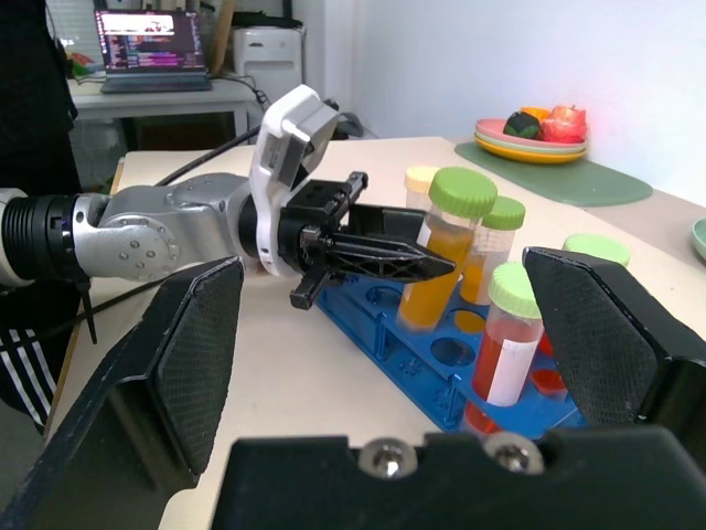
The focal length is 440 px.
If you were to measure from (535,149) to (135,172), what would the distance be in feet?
2.153

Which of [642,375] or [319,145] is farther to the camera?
[319,145]

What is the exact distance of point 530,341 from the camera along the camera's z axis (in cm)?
20.9

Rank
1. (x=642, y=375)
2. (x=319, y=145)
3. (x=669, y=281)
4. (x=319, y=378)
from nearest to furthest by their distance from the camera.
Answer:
1. (x=642, y=375)
2. (x=319, y=145)
3. (x=319, y=378)
4. (x=669, y=281)

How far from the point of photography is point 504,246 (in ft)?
0.945

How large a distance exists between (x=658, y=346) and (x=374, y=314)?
235 mm

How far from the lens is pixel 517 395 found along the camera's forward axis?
0.753ft

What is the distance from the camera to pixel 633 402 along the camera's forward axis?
2.61 inches

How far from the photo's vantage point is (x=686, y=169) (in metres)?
0.627

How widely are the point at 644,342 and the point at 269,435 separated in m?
0.237

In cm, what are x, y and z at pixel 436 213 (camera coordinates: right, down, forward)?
(4.9, -2.7, 24.7)

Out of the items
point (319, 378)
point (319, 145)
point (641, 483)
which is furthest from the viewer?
point (319, 378)

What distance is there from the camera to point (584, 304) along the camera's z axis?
0.080 meters

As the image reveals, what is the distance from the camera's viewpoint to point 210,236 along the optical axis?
270 millimetres

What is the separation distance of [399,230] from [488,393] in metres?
0.133

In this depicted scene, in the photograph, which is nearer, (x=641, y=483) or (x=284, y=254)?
(x=641, y=483)

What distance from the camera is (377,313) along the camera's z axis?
0.966 ft

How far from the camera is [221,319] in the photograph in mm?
87

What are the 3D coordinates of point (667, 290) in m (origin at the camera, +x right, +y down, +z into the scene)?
(0.308, 0.028, 0.417)

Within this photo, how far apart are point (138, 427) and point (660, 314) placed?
0.082 meters

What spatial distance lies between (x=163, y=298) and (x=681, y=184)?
776mm

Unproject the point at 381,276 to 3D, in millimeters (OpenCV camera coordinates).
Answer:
(18, 8, 249)

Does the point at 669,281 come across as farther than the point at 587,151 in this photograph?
No
